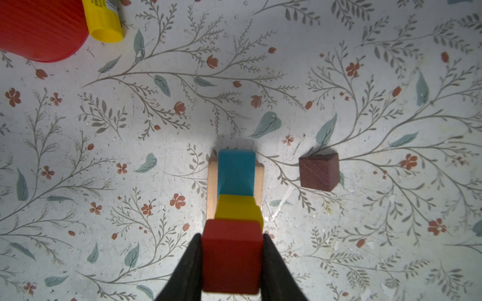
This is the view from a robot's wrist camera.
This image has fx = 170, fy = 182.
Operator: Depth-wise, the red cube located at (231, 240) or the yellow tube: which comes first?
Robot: The red cube.
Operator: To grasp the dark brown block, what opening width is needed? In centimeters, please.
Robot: 3.7 centimetres.
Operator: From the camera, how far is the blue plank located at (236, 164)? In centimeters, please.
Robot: 13.3 centimetres.
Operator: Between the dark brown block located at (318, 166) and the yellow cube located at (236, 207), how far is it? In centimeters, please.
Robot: 9.6 centimetres.
